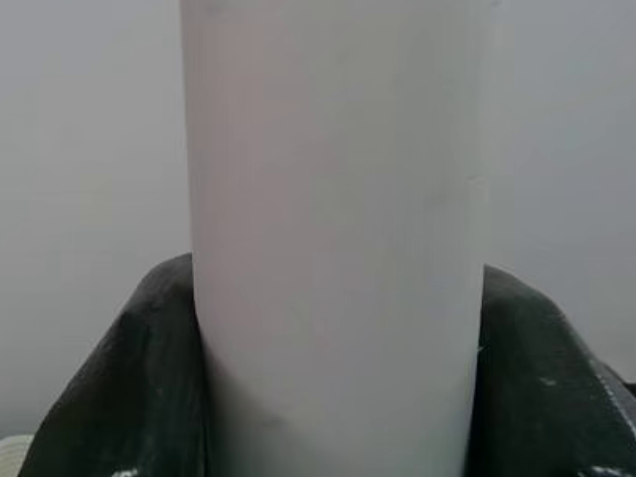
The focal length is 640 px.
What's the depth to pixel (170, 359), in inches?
It's about 2.5 inches away.
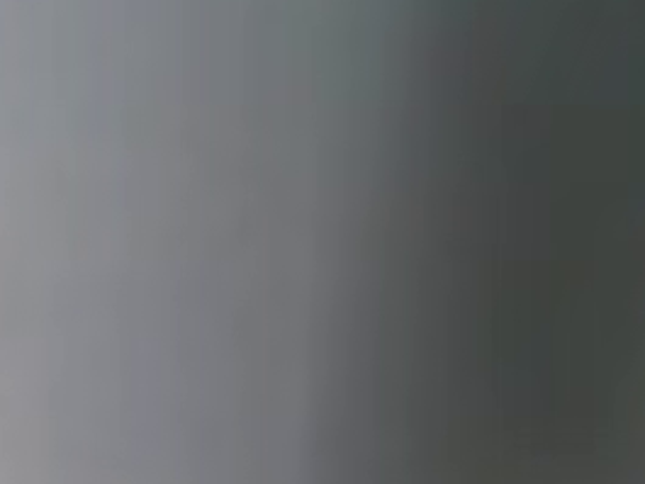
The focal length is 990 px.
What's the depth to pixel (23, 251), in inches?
It's about 2.0 inches away.
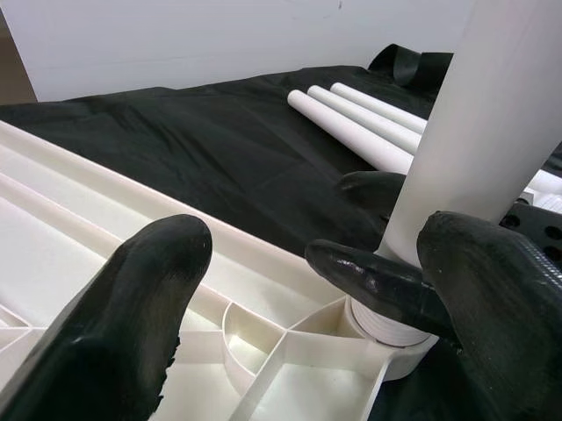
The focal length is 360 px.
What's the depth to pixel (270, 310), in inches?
It's about 8.8 inches away.
